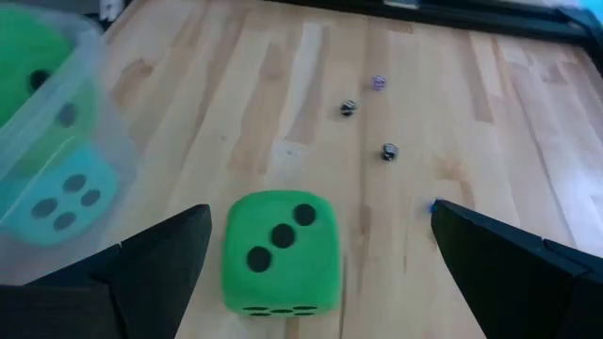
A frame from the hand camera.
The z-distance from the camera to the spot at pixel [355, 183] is 32.3 centimeters.
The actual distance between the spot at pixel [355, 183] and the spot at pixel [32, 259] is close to 29.9 centimeters.
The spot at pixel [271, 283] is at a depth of 18.7 centimeters.
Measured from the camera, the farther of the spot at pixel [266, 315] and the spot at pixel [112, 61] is the spot at pixel [112, 61].
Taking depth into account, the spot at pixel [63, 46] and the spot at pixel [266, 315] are 23.7 centimeters apart.
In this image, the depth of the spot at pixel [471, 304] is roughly 8.8 centimeters.
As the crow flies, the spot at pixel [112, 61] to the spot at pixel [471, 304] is 46.7 centimeters.
